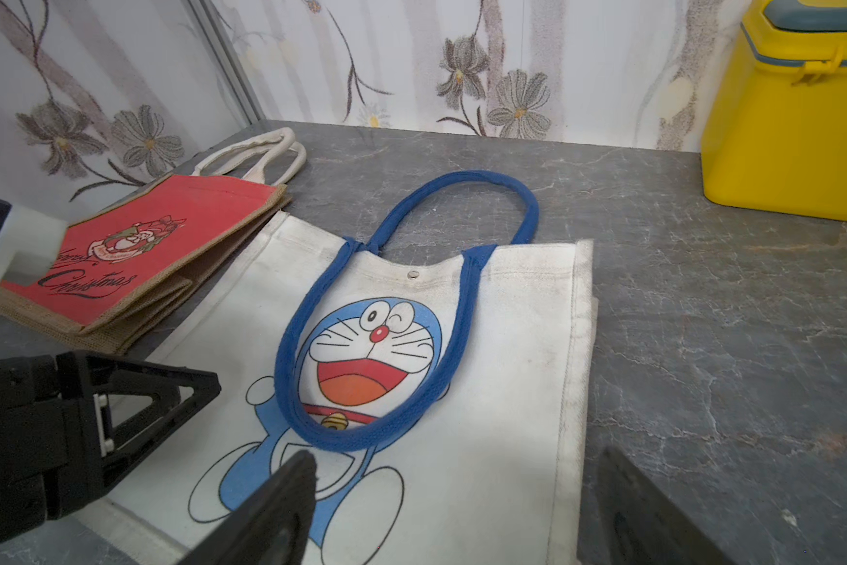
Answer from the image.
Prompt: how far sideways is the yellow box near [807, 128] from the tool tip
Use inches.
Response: right: 12.0 in

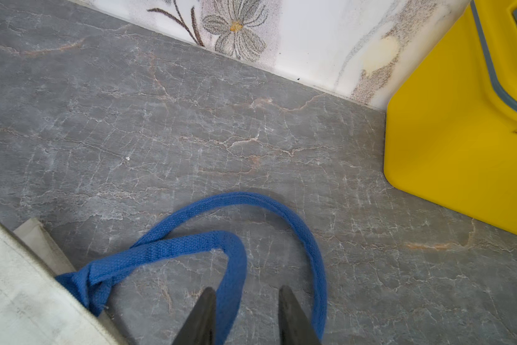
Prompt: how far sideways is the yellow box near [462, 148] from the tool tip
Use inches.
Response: right: 7.4 in

